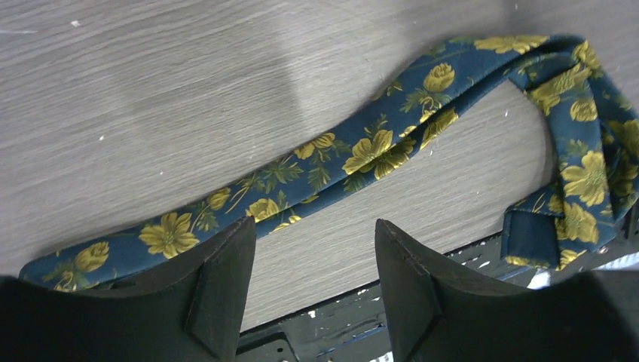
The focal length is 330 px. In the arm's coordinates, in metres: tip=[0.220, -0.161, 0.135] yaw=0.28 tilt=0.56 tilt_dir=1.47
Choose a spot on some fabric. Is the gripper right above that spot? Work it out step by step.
Fabric: pixel (560, 222)
Where the gripper would land: (282, 154)
Offset right in the picture ≈ 0.266 m
Offset up in the picture ≈ -0.078 m
Picture right, in the arm's axes = (cos(yaw), sin(yaw)) = (cos(0.28), sin(0.28)) = (0.961, 0.276)
Picture up, in the arm's axes = (-sin(yaw), cos(yaw)) = (-0.276, 0.961)
Move = offset right × picture right + offset up × picture up = 0.266 × (0.961, 0.276) + (-0.078) × (-0.276, 0.961) = (0.277, -0.002) m
New position = tip + move = (0.220, -0.161) + (0.277, -0.002) = (0.497, -0.163) m
Distance to move = √(0.277² + (-0.002)²) = 0.277 m
Lined up (within 0.02 m)? 0.277 ≥ 0.02, so no
